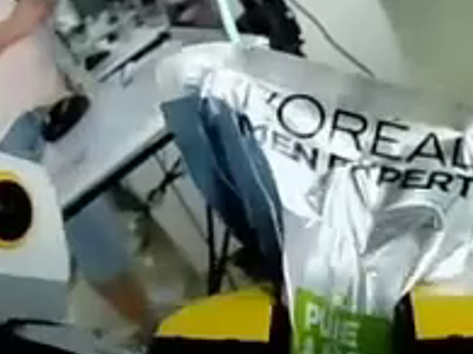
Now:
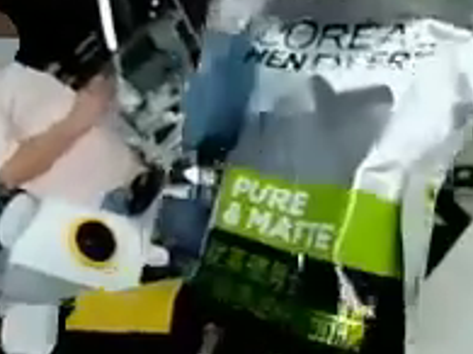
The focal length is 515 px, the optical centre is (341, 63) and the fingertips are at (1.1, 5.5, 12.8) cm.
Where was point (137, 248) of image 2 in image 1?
[55, 220]
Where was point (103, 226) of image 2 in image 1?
[19, 189]
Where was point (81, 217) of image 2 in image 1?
out of view
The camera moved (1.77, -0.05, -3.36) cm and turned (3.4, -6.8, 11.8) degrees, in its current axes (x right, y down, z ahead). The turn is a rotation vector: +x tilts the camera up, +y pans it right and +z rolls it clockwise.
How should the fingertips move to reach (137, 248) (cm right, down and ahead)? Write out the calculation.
Match in image 1: (55, 220)
Lens distortion: too large to triangulate
Depth by eye ~ 23.0 cm
Right of the camera ~ -10.2 cm
Down from the camera ~ 9.3 cm
From the fingertips = (right, down, depth) - fingertips = (-10.2, 9.3, 23.0) - (1.1, 5.5, 12.8) = (-11.3, 3.8, 10.2) cm
Between the fingers? no
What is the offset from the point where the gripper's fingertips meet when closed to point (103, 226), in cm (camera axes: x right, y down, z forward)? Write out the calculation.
Match in image 1: (19, 189)
Lens distortion: too large to triangulate
Depth by eye ~ 22.6 cm
Right of the camera ~ -11.8 cm
Down from the camera ~ 8.1 cm
From the fingertips = (right, down, depth) - fingertips = (-11.8, 8.1, 22.6) - (1.1, 5.5, 12.8) = (-12.9, 2.6, 9.8) cm
Between the fingers? no
